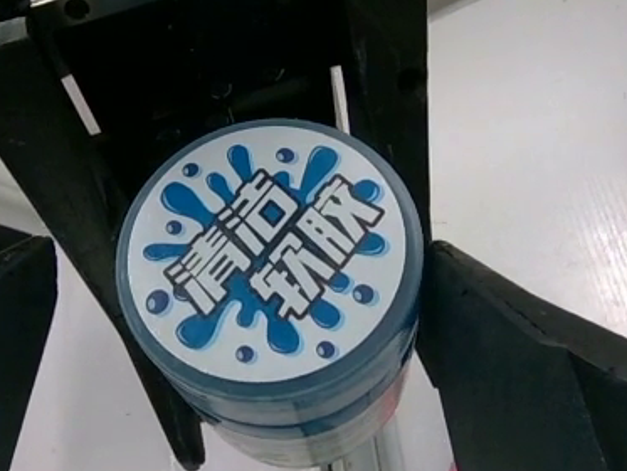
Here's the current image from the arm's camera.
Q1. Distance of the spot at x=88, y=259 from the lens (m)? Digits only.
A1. 0.165

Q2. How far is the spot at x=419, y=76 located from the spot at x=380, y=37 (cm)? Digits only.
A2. 1.5

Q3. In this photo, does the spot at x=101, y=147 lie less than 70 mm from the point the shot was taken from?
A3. nope

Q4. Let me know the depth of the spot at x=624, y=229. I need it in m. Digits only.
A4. 0.508

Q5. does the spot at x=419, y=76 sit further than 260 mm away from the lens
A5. nope

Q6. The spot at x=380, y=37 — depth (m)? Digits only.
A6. 0.155

